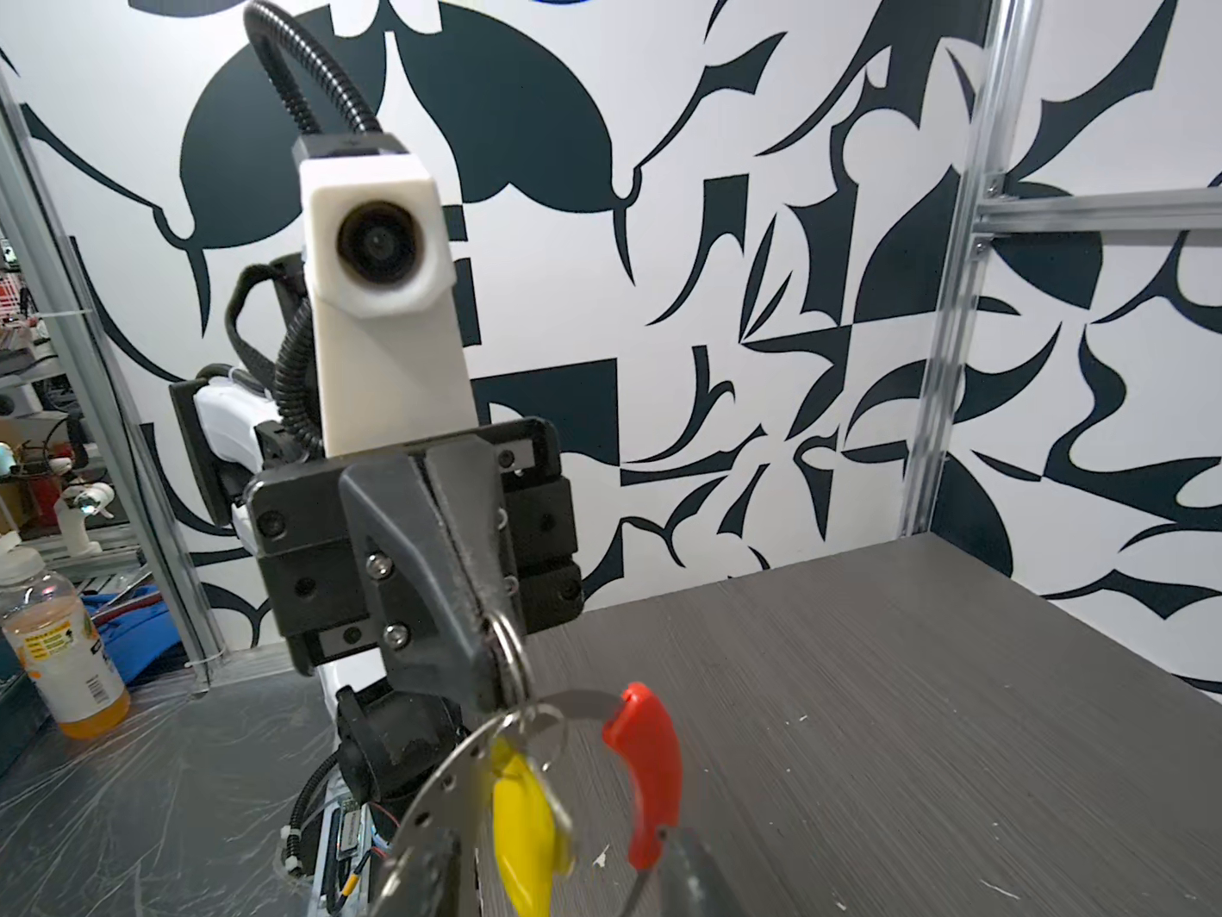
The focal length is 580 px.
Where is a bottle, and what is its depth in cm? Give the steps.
Position in the image: (40, 612)
Edge pixels: (5, 553), (107, 730)
Size in pixels = sqrt((107 - 5)^2 + (730 - 553)^2) = 204 px
Actual size ≈ 20.2 cm
Depth = focal length * actual size / size in pixels = 580 * 20.2 / 204 = 57.4 cm
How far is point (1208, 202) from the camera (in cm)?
51.3
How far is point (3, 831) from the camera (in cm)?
53.5
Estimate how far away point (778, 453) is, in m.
0.827
